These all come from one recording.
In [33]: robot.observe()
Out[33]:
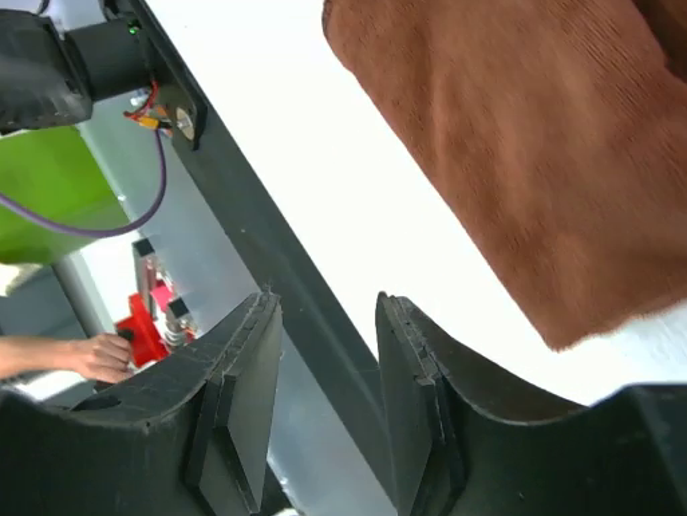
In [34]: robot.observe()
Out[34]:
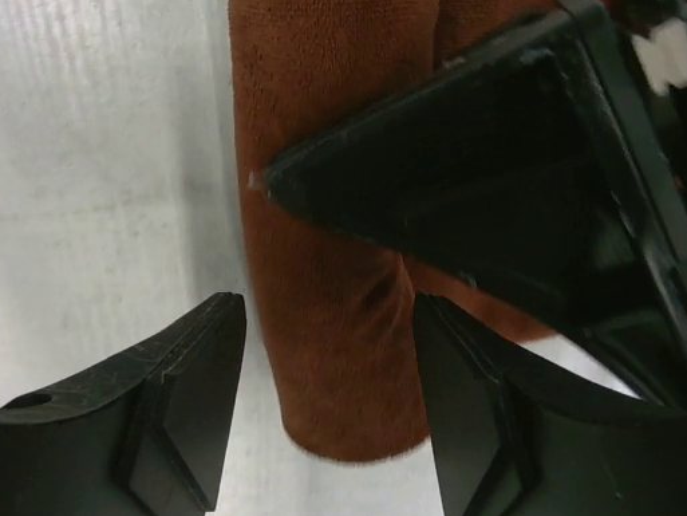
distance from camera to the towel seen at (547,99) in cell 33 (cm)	15.0
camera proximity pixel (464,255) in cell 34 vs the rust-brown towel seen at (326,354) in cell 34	pixel (464,255) in cell 34
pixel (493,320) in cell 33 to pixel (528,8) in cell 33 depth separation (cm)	10.9
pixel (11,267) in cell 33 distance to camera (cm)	114.2
